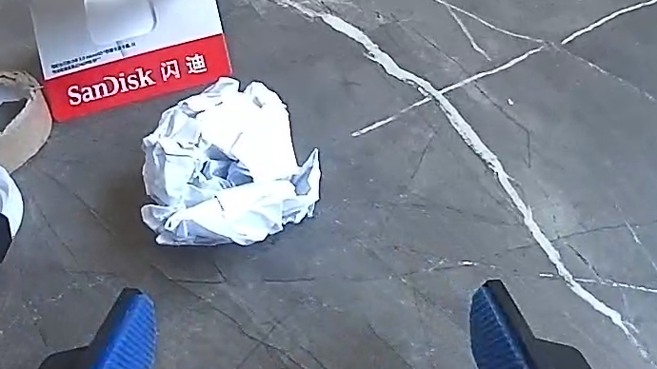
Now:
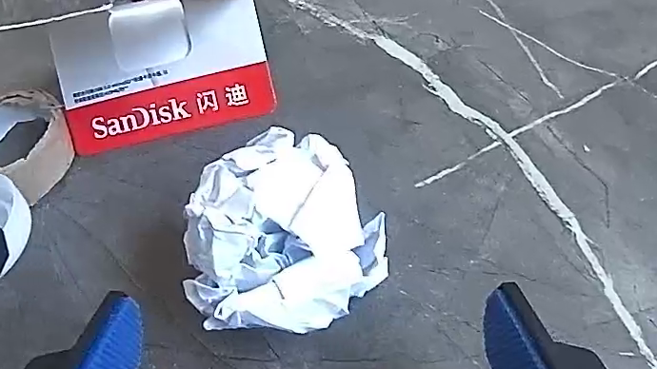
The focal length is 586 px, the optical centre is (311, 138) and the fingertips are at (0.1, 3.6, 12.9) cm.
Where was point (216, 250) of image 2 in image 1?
[167, 173]
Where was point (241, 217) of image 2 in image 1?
[189, 142]
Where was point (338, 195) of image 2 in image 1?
[275, 129]
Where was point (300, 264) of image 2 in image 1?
[241, 187]
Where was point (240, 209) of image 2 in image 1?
[189, 136]
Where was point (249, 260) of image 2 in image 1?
[196, 181]
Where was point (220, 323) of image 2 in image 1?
[170, 236]
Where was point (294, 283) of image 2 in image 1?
[234, 199]
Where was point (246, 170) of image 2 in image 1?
[196, 111]
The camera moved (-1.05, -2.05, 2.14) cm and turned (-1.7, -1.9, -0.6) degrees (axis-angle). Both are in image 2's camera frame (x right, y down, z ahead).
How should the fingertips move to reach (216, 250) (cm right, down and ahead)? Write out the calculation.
Same point in image 1: (167, 173)
Lens distortion: small
Without the rotation = (167, 173) rotated by (1.7, 1.9, 0.6) degrees = (187, 154)
Parallax in y = 154 - 250 = -96 px
Pixels from centre = 154 - 138 = 16 px
Depth = (focal length * move down - pixels from centre * move ahead) / parallax = (586 * (-2.05) - 16 * 2.14) / (-96) = (-1201.3 - 34.24) / (-96) = -1235.54 / (-96) = 12.9 cm
Right of the camera = (x - centre x) * depth / focal length = (216 - 311) * 12.9 / 586 = -2.1 cm
Down from the camera = (y - centre y) * depth / focal length = (250 - 138) * 12.9 / 586 = 2.5 cm
Offset = (right, down, depth) - fingertips = (-2.1, 2.5, 12.9) - (0.1, 3.6, 12.9) = (-2.2, -1.1, 0.0) cm
Between the fingers? maybe
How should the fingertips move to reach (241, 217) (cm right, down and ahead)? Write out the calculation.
Same point in image 1: (189, 142)
Lens distortion: small
Without the rotation = (189, 142) rotated by (1.7, 1.9, 0.6) degrees = (209, 123)
Parallax in y = 123 - 217 = -94 px
Pixels from centre = 123 - 138 = -15 px
Depth = (focal length * move down - pixels from centre * move ahead) / parallax = (586 * (-2.05) - (-15) * 2.14) / (-94) = (-1201.3 - (-32.1)) / (-94) = -1169.2 / (-94) = 12.4 cm
Right of the camera = (x - centre x) * depth / focal length = (241 - 311) * 12.4 / 586 = -1.5 cm
Down from the camera = (y - centre y) * depth / focal length = (217 - 138) * 12.4 / 586 = 1.7 cm
Offset = (right, down, depth) - fingertips = (-1.5, 1.7, 12.4) - (0.1, 3.6, 12.9) = (-1.6, -1.9, -0.5) cm
Between the fingers? no
